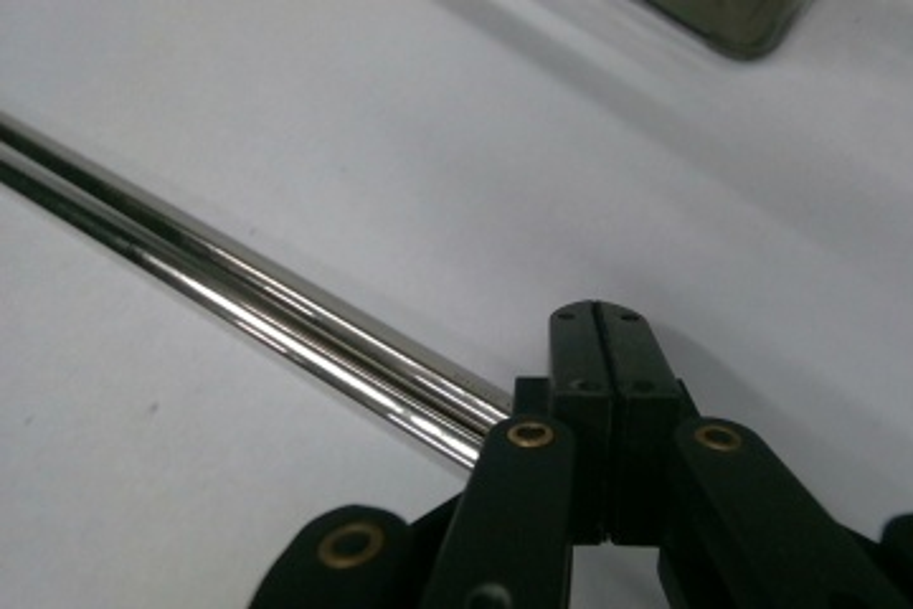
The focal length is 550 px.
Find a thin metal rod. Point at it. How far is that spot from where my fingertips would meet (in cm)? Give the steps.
Where the fingertips would meet: at (580, 336), depth ≈ 11.2 cm
Thin metal rod: at (442, 404), depth ≈ 9.3 cm
Forward = object depth - fingertip depth = 9.3 - 11.2 = -1.9 cm
Right of the fingertips ≈ -2.5 cm
Down from the fingertips ≈ 1.0 cm
Distance = sqrt(forward^2 + right^2 + down^2) = sqrt((-1.9)^2 + (-2.5)^2 + 1.0^2) = 3.3 cm
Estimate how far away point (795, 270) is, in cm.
11.6
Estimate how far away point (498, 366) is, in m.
0.107
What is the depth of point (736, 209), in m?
0.120
